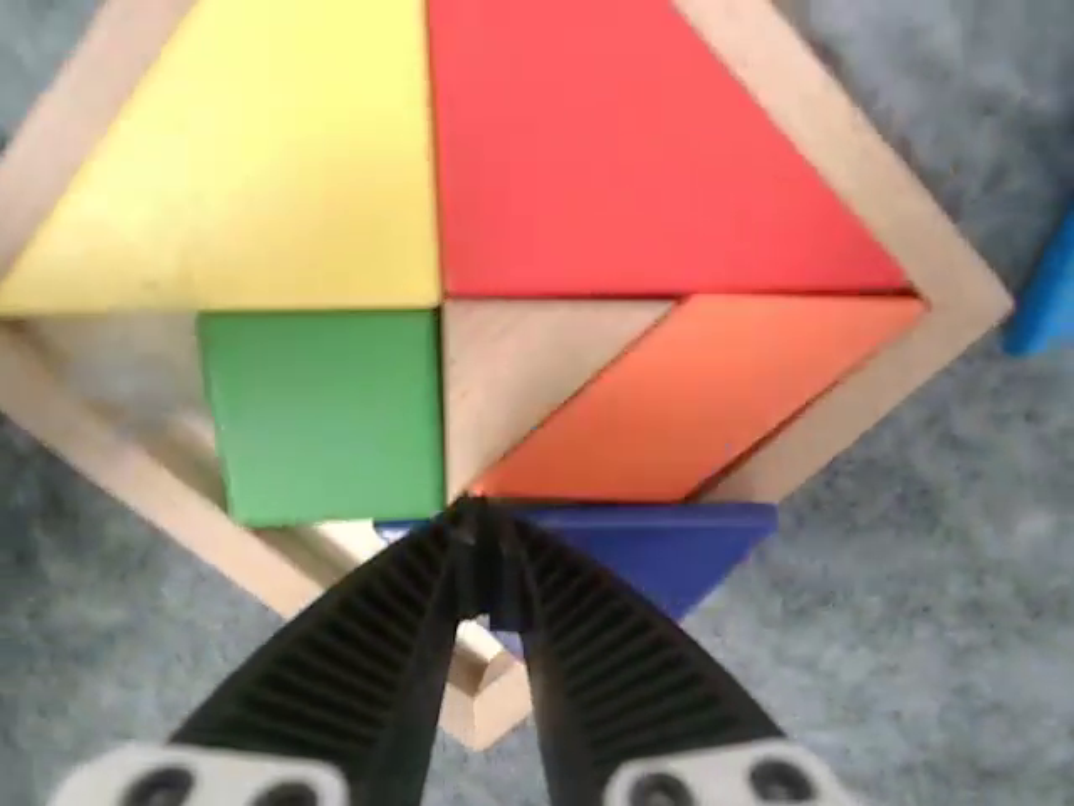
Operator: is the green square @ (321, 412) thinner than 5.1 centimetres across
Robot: Yes.
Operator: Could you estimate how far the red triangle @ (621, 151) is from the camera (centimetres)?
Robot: Close to 10.5 centimetres.
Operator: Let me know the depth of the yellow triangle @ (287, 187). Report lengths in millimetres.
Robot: Its depth is about 108 millimetres.
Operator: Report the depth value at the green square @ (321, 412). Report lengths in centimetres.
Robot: Somewhere near 12.1 centimetres.
